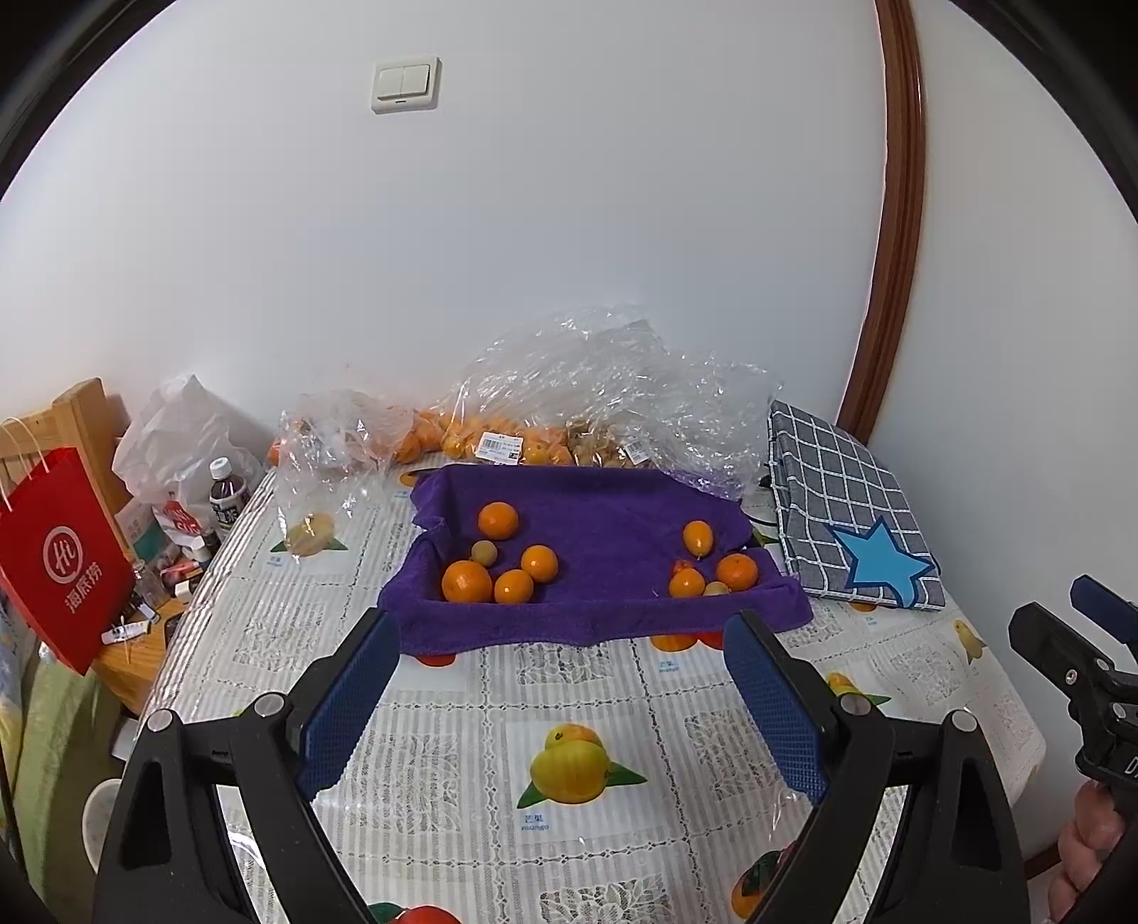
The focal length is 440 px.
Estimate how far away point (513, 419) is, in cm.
57.6
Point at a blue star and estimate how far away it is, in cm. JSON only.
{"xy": [883, 563], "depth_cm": 42.1}
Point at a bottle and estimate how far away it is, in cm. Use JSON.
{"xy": [231, 492], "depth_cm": 45.5}
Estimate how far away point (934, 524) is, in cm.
52.1
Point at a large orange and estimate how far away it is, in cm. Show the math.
Position in the image: (468, 582)
Edges: (442, 581), (492, 581)
Size in the image = 492 - 442 = 50 px
Physical size ~ 4.2 cm
Depth = focal length * physical size / size in the image = 440 * 4.2 / 50 = 37.0 cm
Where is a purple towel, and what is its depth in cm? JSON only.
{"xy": [614, 524], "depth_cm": 47.7}
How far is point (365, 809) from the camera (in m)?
0.207
